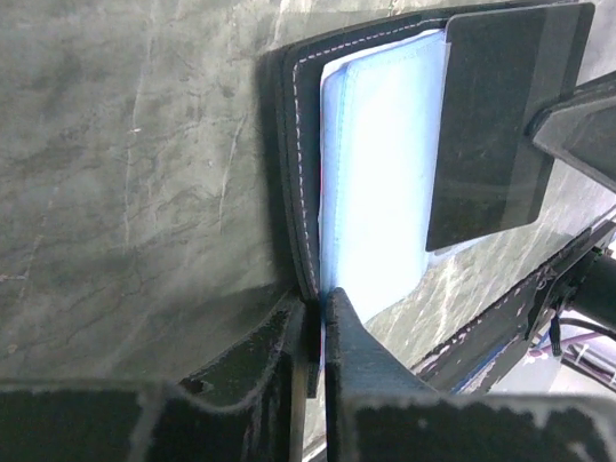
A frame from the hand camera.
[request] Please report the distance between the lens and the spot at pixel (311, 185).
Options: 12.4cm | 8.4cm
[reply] 12.4cm
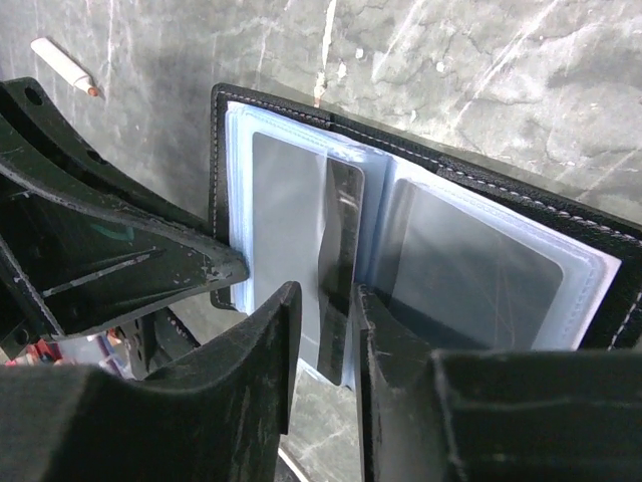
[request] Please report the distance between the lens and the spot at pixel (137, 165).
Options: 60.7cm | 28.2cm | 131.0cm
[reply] 28.2cm
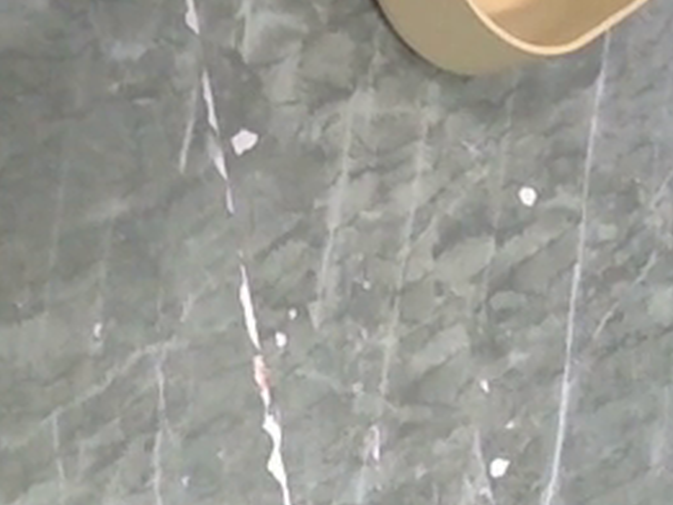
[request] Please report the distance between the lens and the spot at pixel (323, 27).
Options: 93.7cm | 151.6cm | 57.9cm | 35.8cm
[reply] 35.8cm
